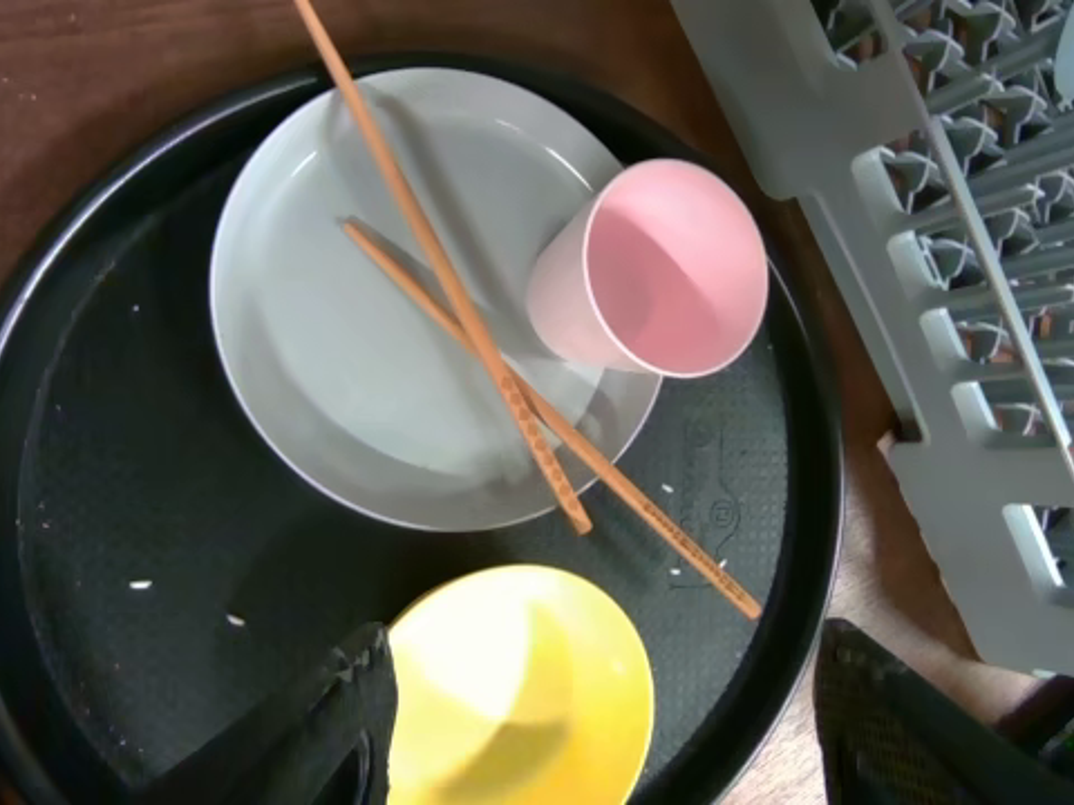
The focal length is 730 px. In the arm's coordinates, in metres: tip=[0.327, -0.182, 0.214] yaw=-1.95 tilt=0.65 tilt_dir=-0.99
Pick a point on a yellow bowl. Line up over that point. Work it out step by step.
Yellow bowl: pixel (515, 647)
Spot straight below the gripper: (396, 520)
Error right in the image: about 0.053 m
Error up in the image: about -0.058 m
Image right, in the arm's axes = (cos(yaw), sin(yaw)) = (cos(-1.95), sin(-1.95)) = (-0.370, -0.929)
Image up, in the arm's axes = (-sin(yaw), cos(yaw)) = (0.929, -0.370)
Move = error right * image right + error up * image up = 0.053 * (-0.370, -0.929) + (-0.058) * (0.929, -0.370) = (-0.073, -0.028) m
Target = tip + move = (0.327, -0.182) + (-0.073, -0.028) = (0.254, -0.210) m
Distance to move = sqrt((-0.073)^2 + (-0.028)^2) = 0.078 m
Lined up before moving (within 0.02 m)? 0.078 >= 0.02, so no
